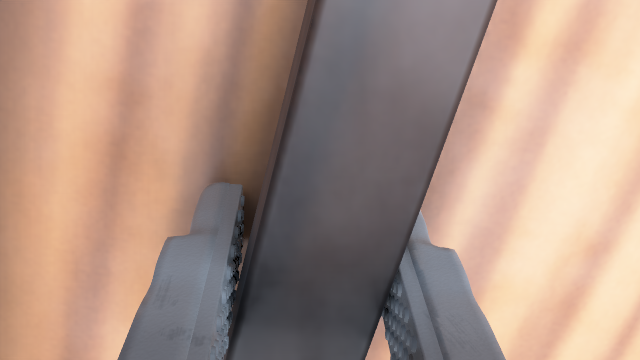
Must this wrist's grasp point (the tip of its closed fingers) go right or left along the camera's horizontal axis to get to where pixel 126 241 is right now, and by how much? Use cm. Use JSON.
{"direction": "left", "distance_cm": 5.0}

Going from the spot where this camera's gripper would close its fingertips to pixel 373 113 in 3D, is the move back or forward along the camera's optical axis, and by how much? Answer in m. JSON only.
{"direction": "back", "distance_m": 0.056}

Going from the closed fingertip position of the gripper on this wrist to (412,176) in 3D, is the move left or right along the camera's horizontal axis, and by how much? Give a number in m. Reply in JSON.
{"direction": "right", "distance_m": 0.021}

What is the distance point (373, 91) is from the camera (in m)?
0.11

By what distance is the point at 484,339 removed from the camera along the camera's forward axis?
0.10 metres

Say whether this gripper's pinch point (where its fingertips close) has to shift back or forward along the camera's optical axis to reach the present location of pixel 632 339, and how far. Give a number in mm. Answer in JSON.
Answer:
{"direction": "forward", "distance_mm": 21}

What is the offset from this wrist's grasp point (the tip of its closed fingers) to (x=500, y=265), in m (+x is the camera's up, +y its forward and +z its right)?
(-0.014, 0.008, 0.055)

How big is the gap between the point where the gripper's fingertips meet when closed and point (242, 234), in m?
0.02

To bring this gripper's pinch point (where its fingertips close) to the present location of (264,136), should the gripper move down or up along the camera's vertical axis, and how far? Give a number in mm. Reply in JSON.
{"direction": "up", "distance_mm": 22}

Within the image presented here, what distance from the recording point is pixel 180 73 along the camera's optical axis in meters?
0.15

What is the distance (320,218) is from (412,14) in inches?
1.63

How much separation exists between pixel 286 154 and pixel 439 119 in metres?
0.03

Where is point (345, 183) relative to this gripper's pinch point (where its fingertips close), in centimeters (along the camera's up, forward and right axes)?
(1.0, -5.0, 0.8)

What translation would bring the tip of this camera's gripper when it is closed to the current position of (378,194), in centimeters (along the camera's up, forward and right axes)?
(0.8, -4.9, 1.4)

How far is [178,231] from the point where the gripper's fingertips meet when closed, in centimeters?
3.6

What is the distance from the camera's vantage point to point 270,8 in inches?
5.52

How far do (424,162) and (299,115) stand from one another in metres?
0.03

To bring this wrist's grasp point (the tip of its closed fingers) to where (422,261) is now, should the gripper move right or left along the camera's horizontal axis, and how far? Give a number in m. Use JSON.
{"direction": "right", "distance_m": 0.025}

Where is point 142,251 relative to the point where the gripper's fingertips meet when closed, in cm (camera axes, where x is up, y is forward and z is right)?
(-0.9, 0.2, -4.6)

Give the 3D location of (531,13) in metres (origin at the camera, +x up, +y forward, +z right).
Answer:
(0.040, 0.143, 0.050)
